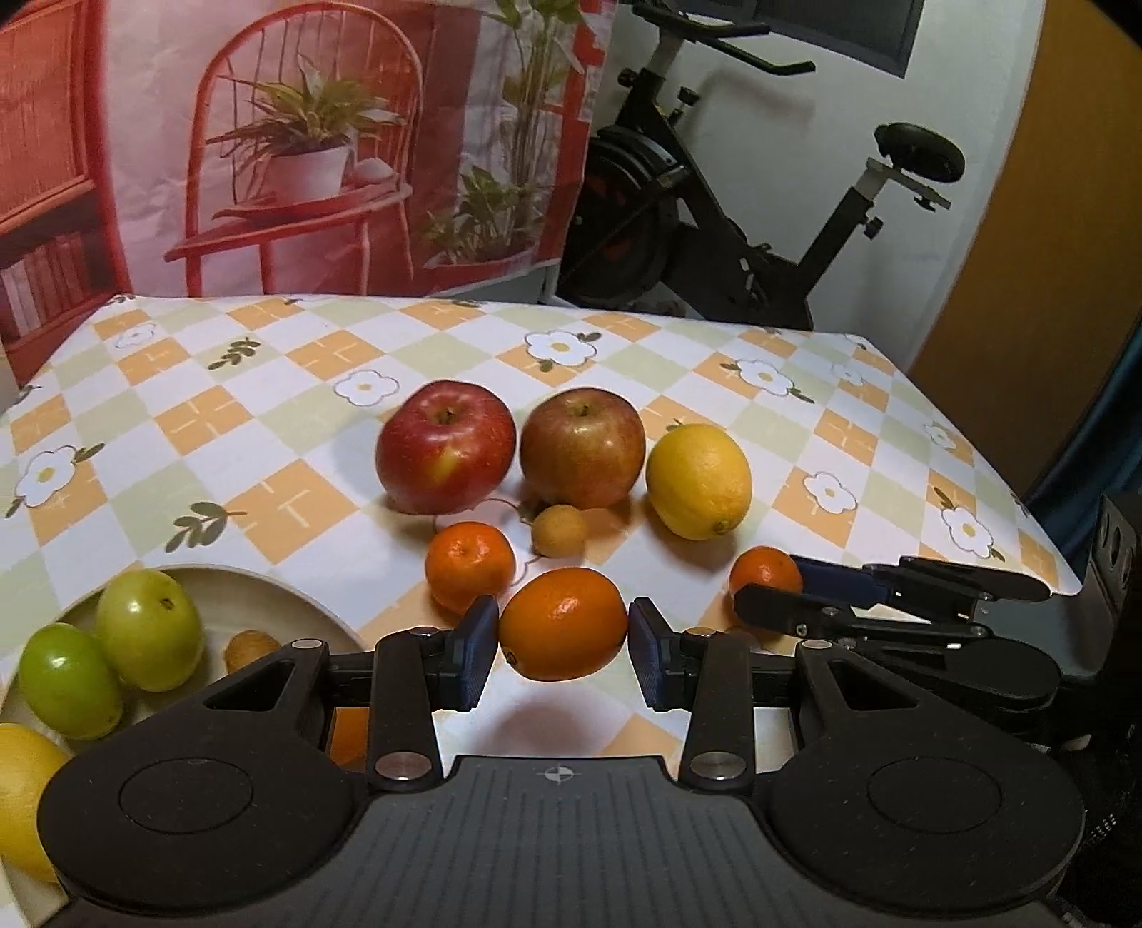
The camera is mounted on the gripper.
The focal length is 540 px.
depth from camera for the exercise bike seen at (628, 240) 126.9 centimetres
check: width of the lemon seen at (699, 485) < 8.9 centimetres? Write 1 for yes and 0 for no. 1
